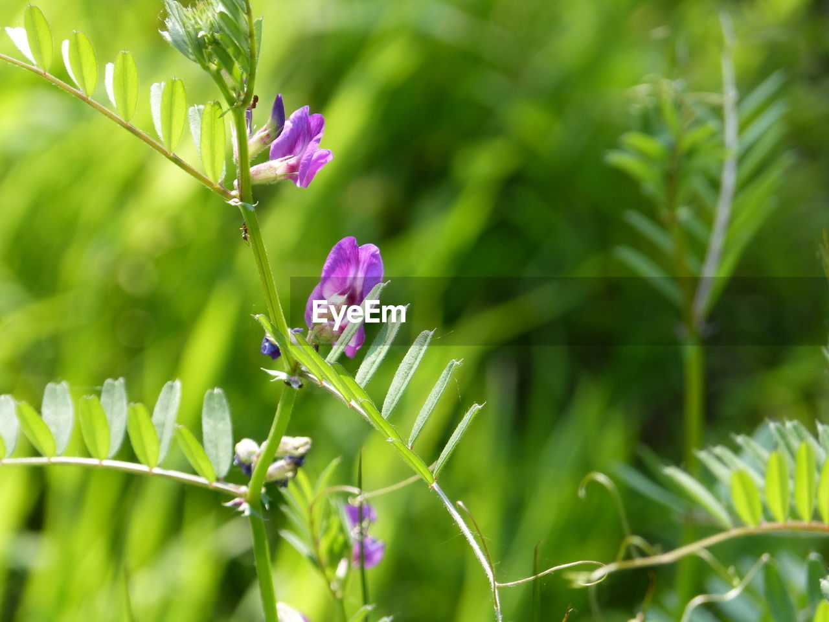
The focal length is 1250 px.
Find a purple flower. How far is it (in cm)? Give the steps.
Location: (342, 290)
Opposite edges: (322, 343), (364, 243)
Apparent span = sqrt((364 - 322)^2 + (343 - 243)^2) = 108 px
Real span: about 1.8 cm
Depth = focal length * real span / apparent span = 1250 * 1.8 / 108 = 20.8 cm
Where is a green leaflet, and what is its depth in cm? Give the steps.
Location: (217, 431)
Opposite edges: (213, 389), (221, 477)
Apparent span = sqrt((221 - 213)^2 + (477 - 389)^2) = 88 px
Real span: about 1.7 cm
Depth = focal length * real span / apparent span = 1250 * 1.7 / 88 = 24.1 cm
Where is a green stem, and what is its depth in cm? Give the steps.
Location: (258, 232)
Opposite edges: (233, 110), (290, 367)
Apparent span = sqrt((290 - 233)^2 + (367 - 110)^2) = 263 px
Real span: about 4.0 cm
Depth = focal length * real span / apparent span = 1250 * 4.0 / 263 = 19.0 cm
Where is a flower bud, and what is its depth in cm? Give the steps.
Location: (269, 129)
Opposite edges: (251, 157), (281, 95)
Apparent span = sqrt((281 - 251)^2 + (157 - 95)^2) = 69 px
Real span: about 1.2 cm
Depth = focal length * real span / apparent span = 1250 * 1.2 / 69 = 21.7 cm
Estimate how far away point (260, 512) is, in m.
0.20
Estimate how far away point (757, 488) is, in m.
0.26
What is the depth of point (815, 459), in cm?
24.2
